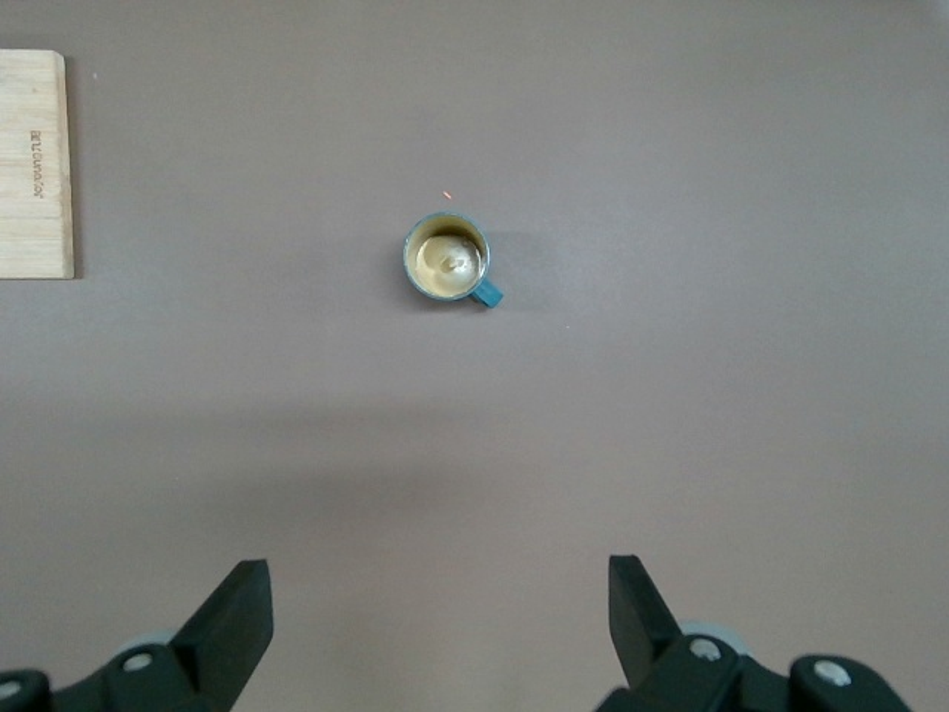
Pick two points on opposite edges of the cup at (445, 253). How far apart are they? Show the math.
Actual size: about 9.4 cm
Opposite edges: (435, 215), (458, 299)
Size in pixels = sqrt((458 - 435)^2 + (299 - 215)^2) = 87 px
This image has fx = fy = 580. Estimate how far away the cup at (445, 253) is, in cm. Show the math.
Depth = focal length * actual size / size in pixels = 580 * 9.4 / 87 = 62.7 cm
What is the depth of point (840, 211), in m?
0.64
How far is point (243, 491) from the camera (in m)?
0.65
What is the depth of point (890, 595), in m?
0.67
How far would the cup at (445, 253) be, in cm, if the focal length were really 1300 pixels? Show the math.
Depth = focal length * actual size / size in pixels = 1300 * 9.4 / 87 = 140.5 cm
